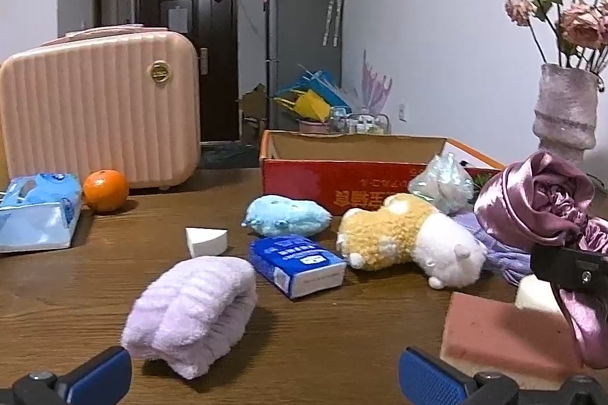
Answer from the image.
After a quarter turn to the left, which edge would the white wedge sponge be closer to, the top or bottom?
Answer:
bottom
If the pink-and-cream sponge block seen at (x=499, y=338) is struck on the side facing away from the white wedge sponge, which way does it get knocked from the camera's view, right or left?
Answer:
left
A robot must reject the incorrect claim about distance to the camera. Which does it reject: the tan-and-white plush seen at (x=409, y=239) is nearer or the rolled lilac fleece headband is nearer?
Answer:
the tan-and-white plush is nearer
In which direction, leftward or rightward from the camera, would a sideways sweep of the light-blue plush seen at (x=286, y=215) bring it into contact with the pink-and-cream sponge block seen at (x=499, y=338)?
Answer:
rightward
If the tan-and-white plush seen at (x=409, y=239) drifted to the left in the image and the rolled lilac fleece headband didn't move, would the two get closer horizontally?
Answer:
yes
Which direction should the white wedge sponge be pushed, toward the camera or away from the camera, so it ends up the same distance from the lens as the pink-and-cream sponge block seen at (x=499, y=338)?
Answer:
toward the camera
